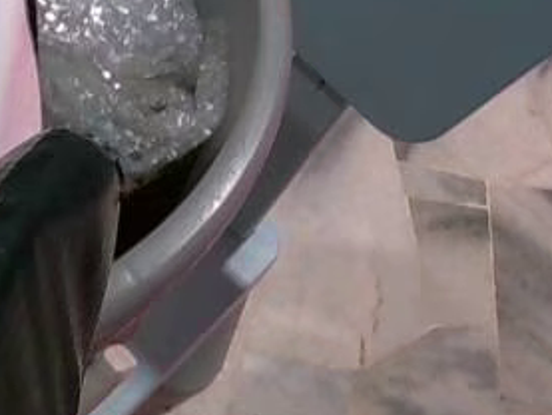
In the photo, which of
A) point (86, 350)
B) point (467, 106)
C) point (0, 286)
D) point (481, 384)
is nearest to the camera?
point (0, 286)

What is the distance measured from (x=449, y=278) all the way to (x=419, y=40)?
670 mm

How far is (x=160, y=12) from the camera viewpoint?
1.031 feet

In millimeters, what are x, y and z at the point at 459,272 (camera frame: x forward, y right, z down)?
(1063, 245, 86)

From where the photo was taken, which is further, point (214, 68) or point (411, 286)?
point (411, 286)

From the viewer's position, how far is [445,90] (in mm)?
434

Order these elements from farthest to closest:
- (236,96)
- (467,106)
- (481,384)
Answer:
(481,384) > (467,106) > (236,96)

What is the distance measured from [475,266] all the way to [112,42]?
85.7cm

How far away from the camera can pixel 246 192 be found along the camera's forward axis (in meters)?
0.28

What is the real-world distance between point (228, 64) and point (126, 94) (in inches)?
1.58

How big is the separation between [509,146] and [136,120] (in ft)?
3.24

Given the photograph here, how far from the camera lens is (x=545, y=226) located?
3.756 feet

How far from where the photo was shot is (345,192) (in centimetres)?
105.7

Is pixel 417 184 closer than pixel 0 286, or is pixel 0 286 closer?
pixel 0 286

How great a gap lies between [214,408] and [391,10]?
57.8cm

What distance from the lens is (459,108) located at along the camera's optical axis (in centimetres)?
43.5

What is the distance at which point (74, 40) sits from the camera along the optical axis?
29.0 cm

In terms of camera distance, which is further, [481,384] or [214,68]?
[481,384]

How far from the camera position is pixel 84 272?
0.09 metres

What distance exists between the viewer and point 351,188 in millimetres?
1064

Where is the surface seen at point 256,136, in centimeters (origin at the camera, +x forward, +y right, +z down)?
(28.2, -0.7, -2.5)

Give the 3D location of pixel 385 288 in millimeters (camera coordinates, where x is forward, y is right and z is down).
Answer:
(1016, 140, 102)

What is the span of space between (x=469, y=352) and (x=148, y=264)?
838mm
